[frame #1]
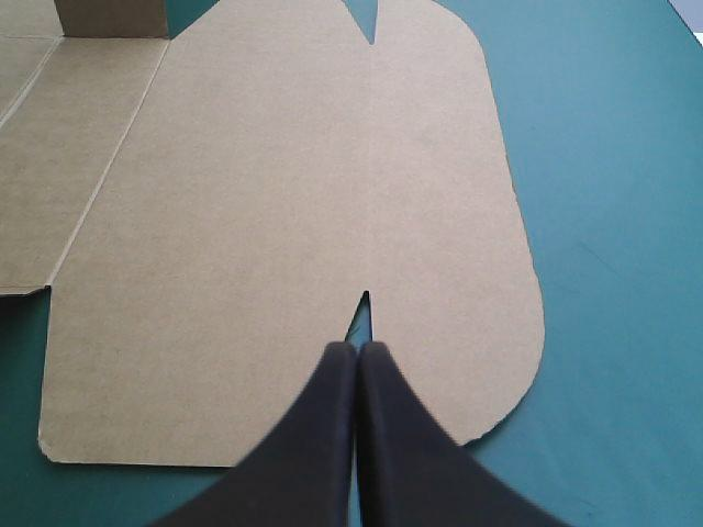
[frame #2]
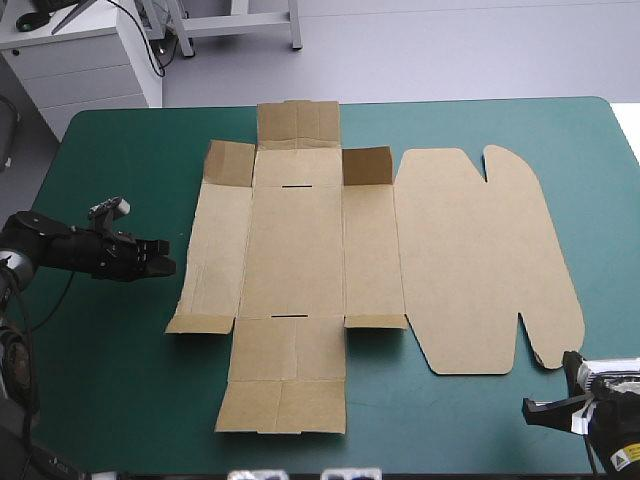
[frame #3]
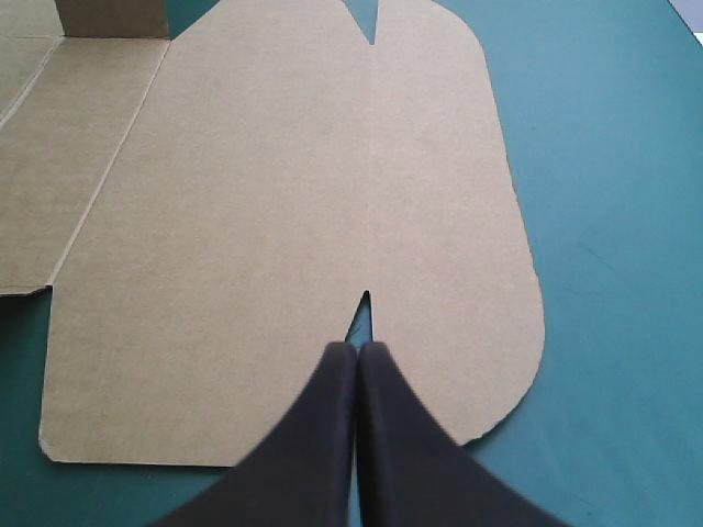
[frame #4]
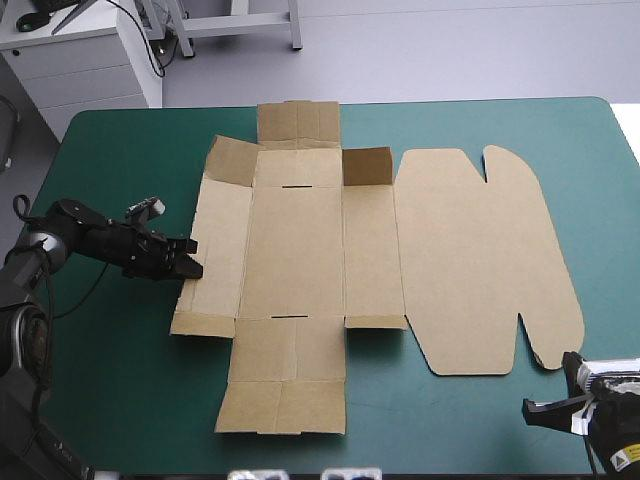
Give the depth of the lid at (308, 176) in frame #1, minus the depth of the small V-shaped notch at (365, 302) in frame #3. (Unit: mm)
64
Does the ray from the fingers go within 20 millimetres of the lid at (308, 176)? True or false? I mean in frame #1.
false
